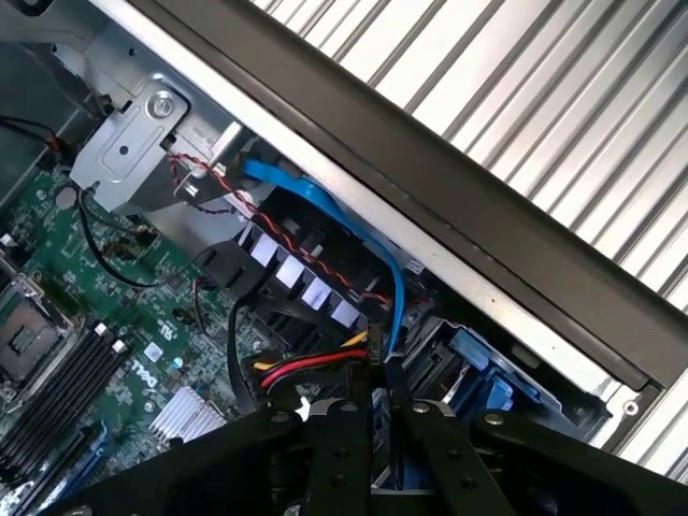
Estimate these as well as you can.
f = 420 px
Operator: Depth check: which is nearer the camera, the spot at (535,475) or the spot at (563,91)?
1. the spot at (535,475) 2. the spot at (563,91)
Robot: 1. the spot at (535,475)
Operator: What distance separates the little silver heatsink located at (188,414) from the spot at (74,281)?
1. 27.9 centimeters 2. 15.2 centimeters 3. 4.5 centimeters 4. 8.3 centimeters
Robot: 2. 15.2 centimeters
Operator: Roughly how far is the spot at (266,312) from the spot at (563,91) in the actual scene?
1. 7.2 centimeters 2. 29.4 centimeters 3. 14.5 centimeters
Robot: 2. 29.4 centimeters
